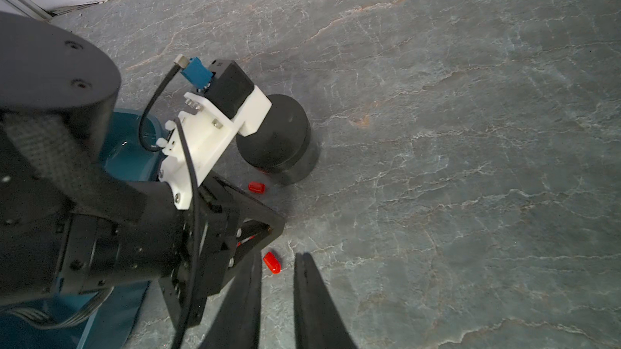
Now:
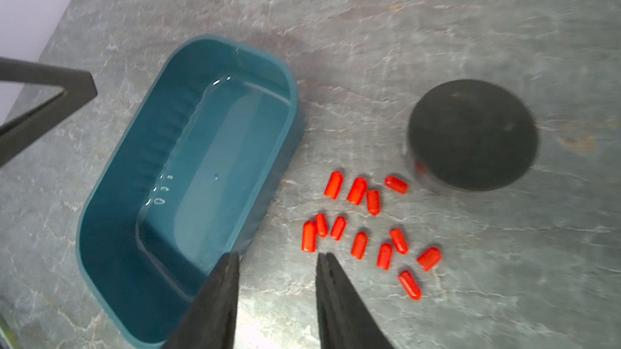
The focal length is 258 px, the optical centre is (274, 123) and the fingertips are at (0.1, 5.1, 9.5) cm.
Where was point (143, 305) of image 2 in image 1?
out of view
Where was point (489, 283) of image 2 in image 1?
[324, 240]
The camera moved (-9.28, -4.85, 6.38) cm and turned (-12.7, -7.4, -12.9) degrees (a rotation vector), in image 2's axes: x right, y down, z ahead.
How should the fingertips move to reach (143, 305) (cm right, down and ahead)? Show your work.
Match in image 1: out of view, so can't triangulate
Estimated depth ≈ 22.7 cm
Right of the camera ≈ -11.6 cm
Down from the camera ≈ 15.0 cm
From the fingertips = (right, down, depth) - fingertips = (-11.6, 15.0, 22.7) - (0.1, 5.1, 9.5) = (-11.7, 9.9, 13.2) cm
Between the fingers? no
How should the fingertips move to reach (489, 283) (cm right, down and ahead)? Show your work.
Match in image 1: (324, 240)
Lens distortion: small
Without the rotation = (324, 240) rotated by (12.7, 7.4, 12.9) degrees = (334, 190)
Shift in x = 334 - 489 = -155 px
Pixels from centre = 334 - 274 = 60 px
Depth = (focal length × move right - pixels from centre × move ahead) / shift = (258 × (-9.28) - 60 × 6.38) / (-155) = (-2394.24 - 382.8) / (-155) = -2777.04 / (-155) = 17.9 cm
Right of the camera ≈ 14.9 cm
Down from the camera ≈ 10.4 cm
From the fingertips = (right, down, depth) - fingertips = (14.9, 10.4, 17.9) - (0.1, 5.1, 9.5) = (14.8, 5.3, 8.4) cm
Between the fingers? no
